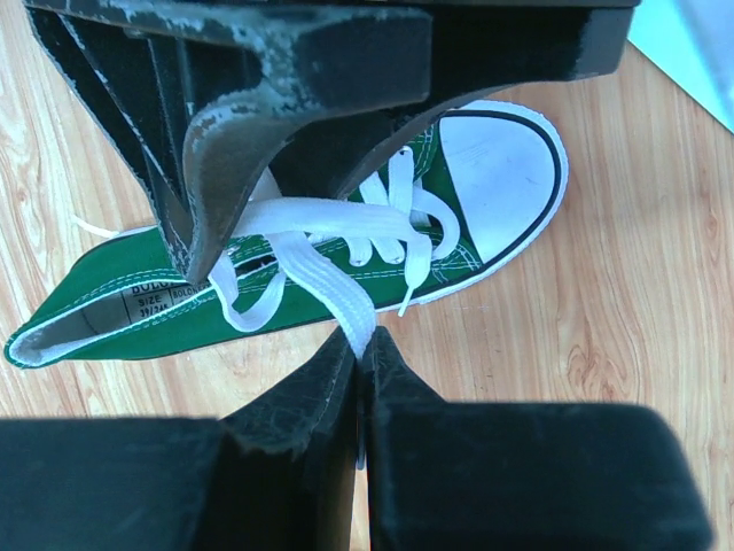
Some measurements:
| proximity winner pixel (446, 268) vs pixel (153, 64) | pixel (153, 64) |
| proximity winner pixel (15, 61) vs pixel (513, 177) | pixel (513, 177) |
| proximity winner pixel (354, 318) vs pixel (250, 177) | pixel (250, 177) |
| measured depth of pixel (693, 113) (centimeters) | 25.3 |
| range pixel (446, 268) to pixel (15, 61) (centimeters) | 24.8 |
